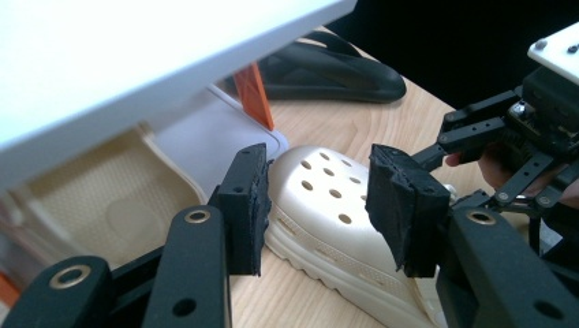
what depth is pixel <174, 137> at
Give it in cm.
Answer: about 28 centimetres
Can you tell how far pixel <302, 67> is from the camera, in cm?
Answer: about 36 centimetres
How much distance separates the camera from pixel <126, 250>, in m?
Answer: about 0.17 metres
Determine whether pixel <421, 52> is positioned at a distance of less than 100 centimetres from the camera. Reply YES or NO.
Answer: YES
